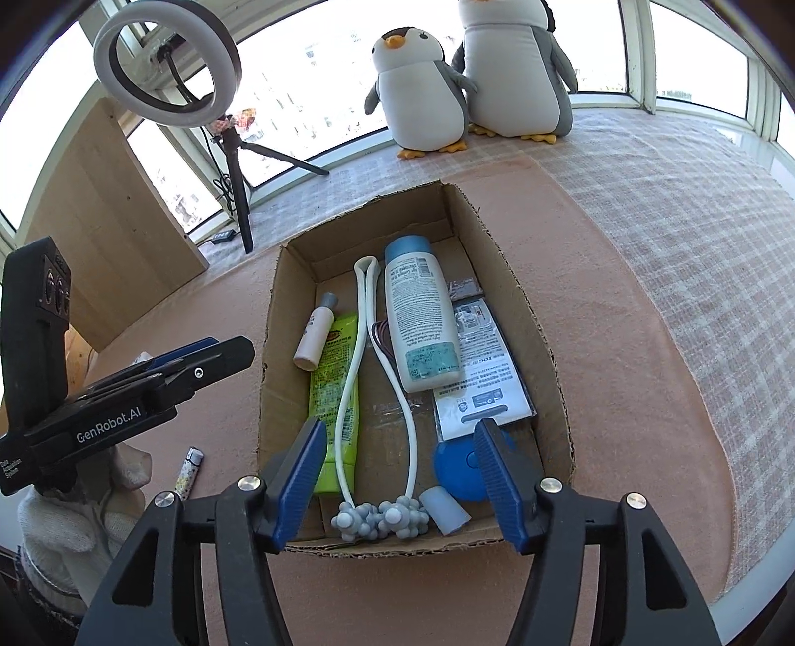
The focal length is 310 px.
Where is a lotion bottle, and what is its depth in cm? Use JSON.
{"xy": [423, 333], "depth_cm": 19.8}
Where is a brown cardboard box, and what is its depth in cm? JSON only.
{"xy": [316, 263], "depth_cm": 29.7}
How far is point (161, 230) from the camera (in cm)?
38.3
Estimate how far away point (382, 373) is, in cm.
23.6
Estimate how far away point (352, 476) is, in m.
0.190
